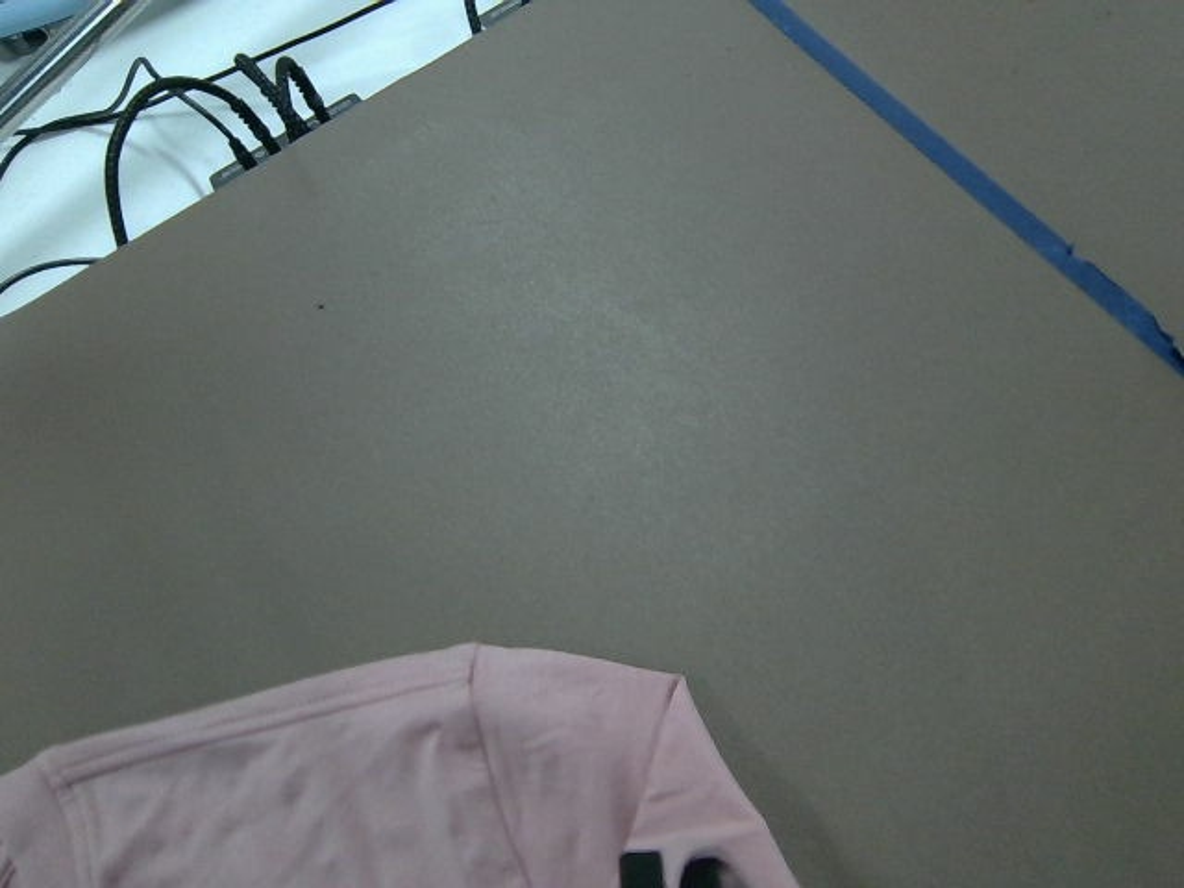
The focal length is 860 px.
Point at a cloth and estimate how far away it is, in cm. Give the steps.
Pixel: (470, 763)
Endpoints: (24, 765), (724, 765)
Apparent span = 724 - 24 = 700 px
Physical span ~ 20.8 cm
Distance = focal length * physical span / apparent span = 860 * 20.8 / 700 = 25.6 cm
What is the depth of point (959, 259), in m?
0.290
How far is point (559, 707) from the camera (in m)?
0.244
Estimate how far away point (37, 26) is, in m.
0.534
